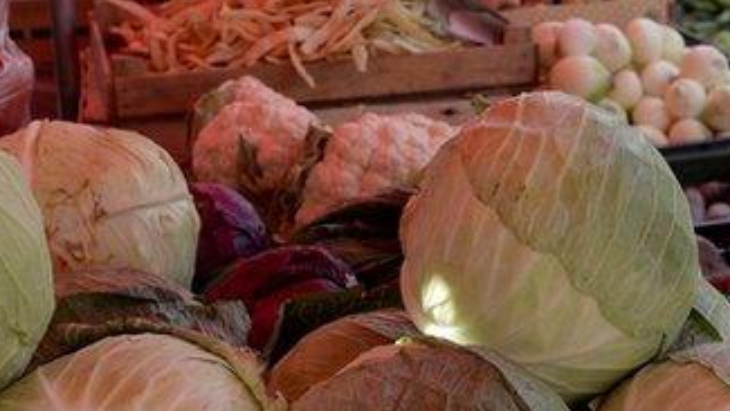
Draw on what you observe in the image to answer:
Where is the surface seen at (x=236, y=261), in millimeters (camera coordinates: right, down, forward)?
(-221, 97, 2346)

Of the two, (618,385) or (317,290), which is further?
(317,290)

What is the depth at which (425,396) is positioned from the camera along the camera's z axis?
50.9 inches

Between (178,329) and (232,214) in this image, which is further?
(232,214)

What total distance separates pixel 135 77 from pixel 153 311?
2.49 m

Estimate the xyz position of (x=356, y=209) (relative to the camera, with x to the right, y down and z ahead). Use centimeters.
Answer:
(-2, 1, 237)

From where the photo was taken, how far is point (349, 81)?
419 cm

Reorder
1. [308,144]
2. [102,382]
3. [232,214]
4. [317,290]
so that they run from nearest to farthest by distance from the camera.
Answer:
[102,382] < [317,290] < [232,214] < [308,144]

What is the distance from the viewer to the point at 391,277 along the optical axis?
86.0 inches

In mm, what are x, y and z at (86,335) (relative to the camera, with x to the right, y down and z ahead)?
(-316, 148, 1541)

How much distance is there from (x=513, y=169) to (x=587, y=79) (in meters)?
3.15

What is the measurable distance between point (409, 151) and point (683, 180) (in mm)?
1554

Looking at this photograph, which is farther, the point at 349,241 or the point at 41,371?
the point at 349,241

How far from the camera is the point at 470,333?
4.68 feet

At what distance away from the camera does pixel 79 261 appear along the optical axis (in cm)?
202

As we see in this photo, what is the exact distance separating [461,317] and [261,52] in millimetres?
2907

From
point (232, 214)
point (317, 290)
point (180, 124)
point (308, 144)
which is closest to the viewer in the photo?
point (317, 290)

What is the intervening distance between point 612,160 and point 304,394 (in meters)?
0.41

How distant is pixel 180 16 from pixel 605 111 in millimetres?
3236

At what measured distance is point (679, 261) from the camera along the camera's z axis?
1.46m

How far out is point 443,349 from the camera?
1.34 meters

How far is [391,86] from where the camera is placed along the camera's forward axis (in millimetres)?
4219

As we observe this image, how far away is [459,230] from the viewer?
1.44m
